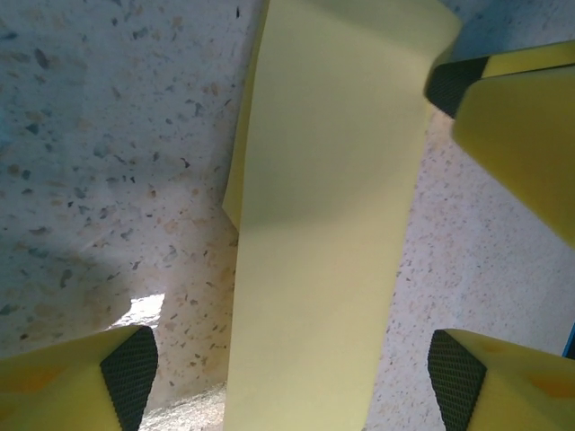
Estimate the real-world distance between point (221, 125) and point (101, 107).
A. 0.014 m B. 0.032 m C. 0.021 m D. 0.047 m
B
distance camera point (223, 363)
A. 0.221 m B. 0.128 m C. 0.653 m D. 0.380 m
B
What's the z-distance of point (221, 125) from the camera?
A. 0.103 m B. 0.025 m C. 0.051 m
A
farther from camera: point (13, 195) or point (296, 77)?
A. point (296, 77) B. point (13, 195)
A
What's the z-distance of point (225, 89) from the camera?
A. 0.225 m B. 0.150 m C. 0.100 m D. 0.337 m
C
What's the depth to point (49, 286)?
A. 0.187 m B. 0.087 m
B
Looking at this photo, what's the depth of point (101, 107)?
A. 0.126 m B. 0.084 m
B
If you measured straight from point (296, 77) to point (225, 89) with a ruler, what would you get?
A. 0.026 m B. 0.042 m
A
